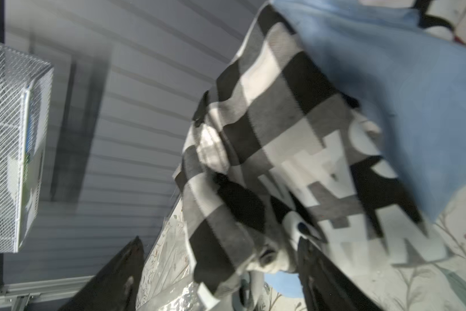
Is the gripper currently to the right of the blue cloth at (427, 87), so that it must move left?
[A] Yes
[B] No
B
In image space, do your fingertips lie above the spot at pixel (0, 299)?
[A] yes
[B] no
A
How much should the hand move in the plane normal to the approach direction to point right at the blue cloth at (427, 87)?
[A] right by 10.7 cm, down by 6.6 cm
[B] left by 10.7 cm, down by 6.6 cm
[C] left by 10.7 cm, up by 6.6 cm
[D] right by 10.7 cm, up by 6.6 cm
D
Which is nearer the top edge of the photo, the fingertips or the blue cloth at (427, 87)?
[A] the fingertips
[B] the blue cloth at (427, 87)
B
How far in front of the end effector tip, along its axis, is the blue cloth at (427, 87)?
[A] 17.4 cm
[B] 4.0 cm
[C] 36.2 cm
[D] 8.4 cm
B
